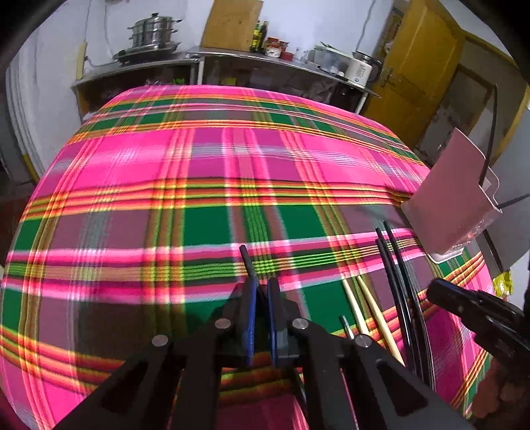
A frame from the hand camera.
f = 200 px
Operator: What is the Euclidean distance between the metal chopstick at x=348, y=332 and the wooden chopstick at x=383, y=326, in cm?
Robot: 3.3
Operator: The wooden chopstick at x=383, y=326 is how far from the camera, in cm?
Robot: 12.5
